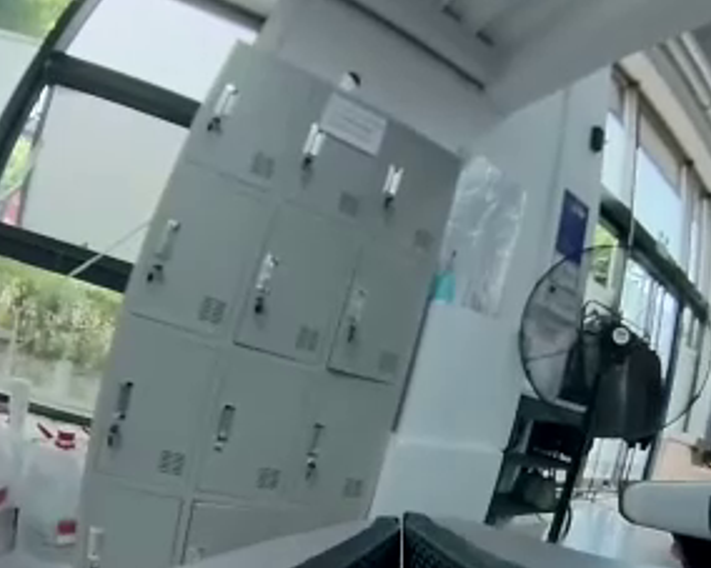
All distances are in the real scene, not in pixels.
| Distance (the point at (254, 181), the point at (66, 466)) | 1.07 m |
| distance from camera to the point at (66, 466) | 0.97 m |
| farther target (the point at (451, 128), the point at (326, 306)) | the point at (451, 128) |
| more distant: the point at (524, 243) or the point at (416, 346) | the point at (524, 243) |
| depth of the point at (254, 181) | 1.12 m |
| distance camera to the point at (434, 153) | 1.39 m |
